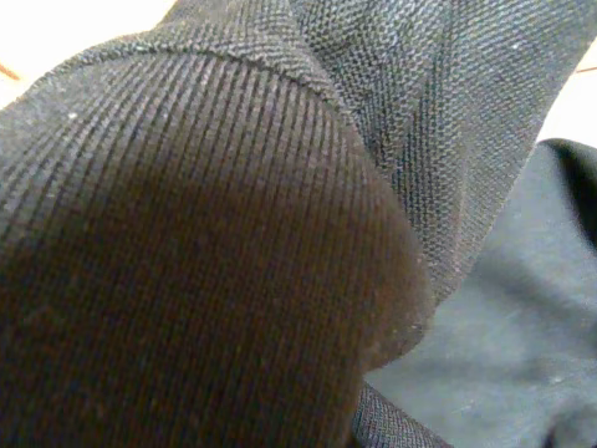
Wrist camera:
Q: Camera-to-spot at pixel 173,422 range?
Options: 78 millimetres | 51 millimetres
A: 51 millimetres
Q: Please tell me the depth of the spot at pixel 189,422 as seen from the camera.
Options: 14 millimetres | 52 millimetres | 27 millimetres
A: 52 millimetres
Q: The spot at pixel 268,392 is how far from the camera?
Options: 56 millimetres | 36 millimetres | 88 millimetres | 136 millimetres
A: 56 millimetres
Q: Who's farther from the camera here, the spot at pixel 236,371 or the spot at pixel 595,70?
Options: the spot at pixel 236,371 | the spot at pixel 595,70
A: the spot at pixel 595,70
Q: Distance from camera to the spot at pixel 268,351: does it exceed 30 millimetres?
Options: No | Yes
A: Yes
